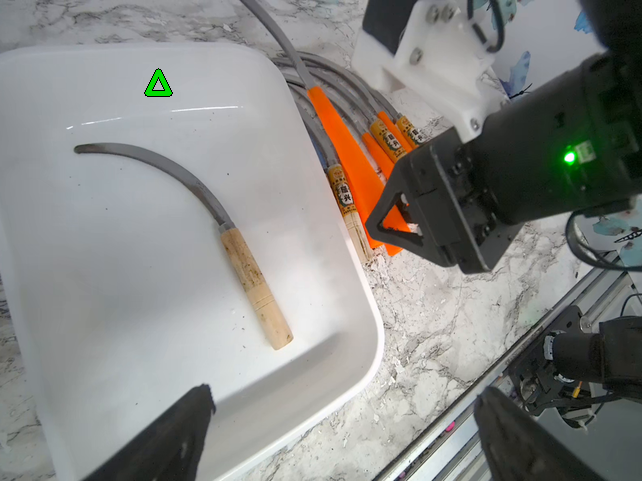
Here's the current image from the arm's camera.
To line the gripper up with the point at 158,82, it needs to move 189 mm left.
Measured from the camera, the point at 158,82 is 282 mm away.
